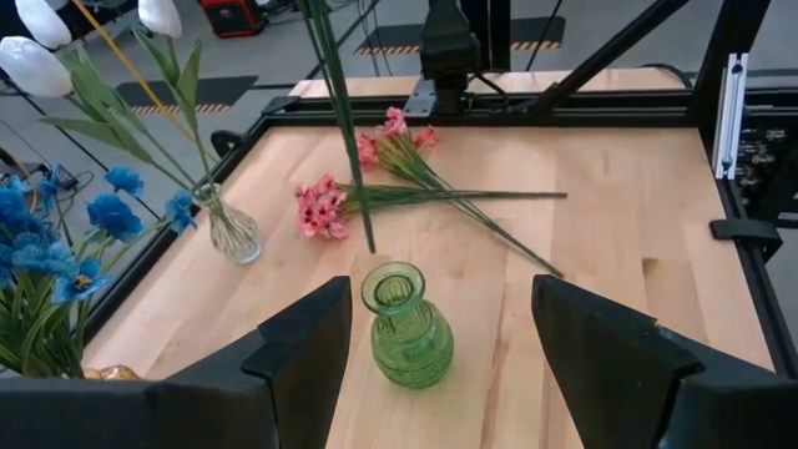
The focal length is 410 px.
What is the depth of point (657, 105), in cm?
62.2
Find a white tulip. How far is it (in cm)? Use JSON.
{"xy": [34, 69], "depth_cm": 28.6}
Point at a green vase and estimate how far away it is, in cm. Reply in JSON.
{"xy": [412, 331], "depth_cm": 33.3}
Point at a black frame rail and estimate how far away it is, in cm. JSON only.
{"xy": [561, 106], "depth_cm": 66.1}
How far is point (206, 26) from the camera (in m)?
4.373
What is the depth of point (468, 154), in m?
0.636
